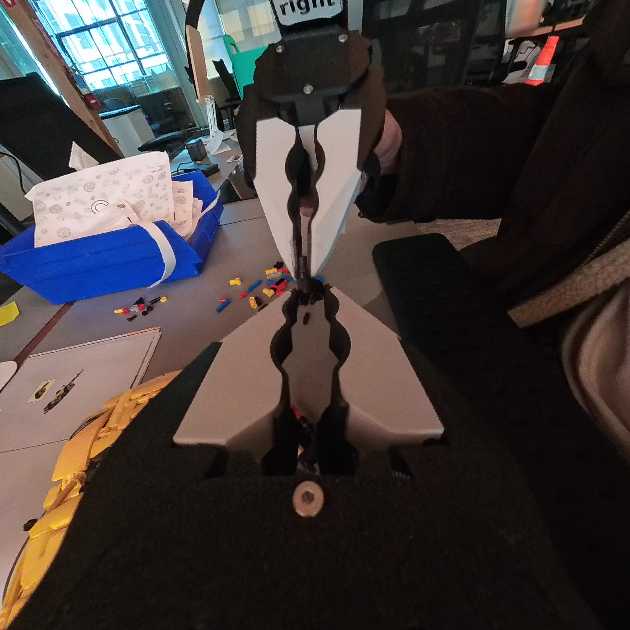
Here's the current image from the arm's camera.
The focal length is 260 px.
[request] what depth is the surface at [521, 423] at
Report lengths in centimeters. Just the number.
[reply] 18.1
[request] What depth does the camera see the surface at [61, 82] at? Report lengths in centimeters. Just the number.
[reply] 292.4
[request] What's the depth of the surface at [450, 413] in this frame? Report lengths in centimeters. Just the number.
[reply] 7.0
[request] please estimate depth for the surface at [467, 416]
Report lengths in centimeters. Just the number.
[reply] 6.9
[request] How far back from the lens is the surface at [484, 378]? Report lengths in centimeters. Just the number.
[reply] 20.7
[request] In this picture, how far from the camera is the surface at [182, 214]? Report lengths in centimeters. Just the number.
[reply] 44.3
[request] What's the camera depth reading for the surface at [345, 94]? Report lengths in centimeters. Just the number.
[reply] 15.8
